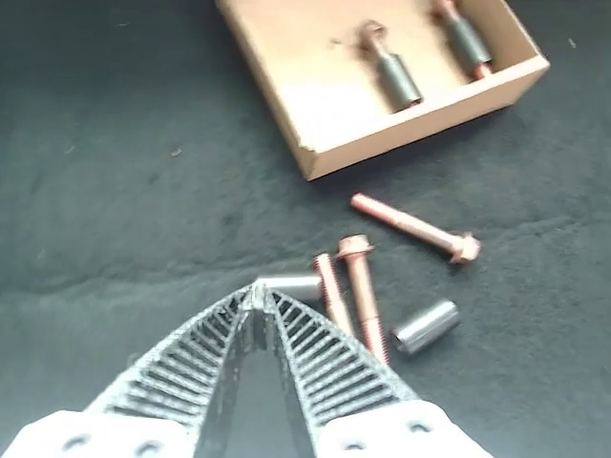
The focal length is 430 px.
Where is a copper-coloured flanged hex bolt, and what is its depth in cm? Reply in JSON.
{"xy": [463, 247], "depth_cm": 23.3}
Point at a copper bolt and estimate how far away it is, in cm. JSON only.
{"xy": [323, 264], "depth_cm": 23.1}
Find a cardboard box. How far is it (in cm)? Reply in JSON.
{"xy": [336, 118], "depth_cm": 25.7}
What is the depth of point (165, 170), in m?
0.242
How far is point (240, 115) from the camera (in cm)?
25.7
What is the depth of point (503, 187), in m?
0.263
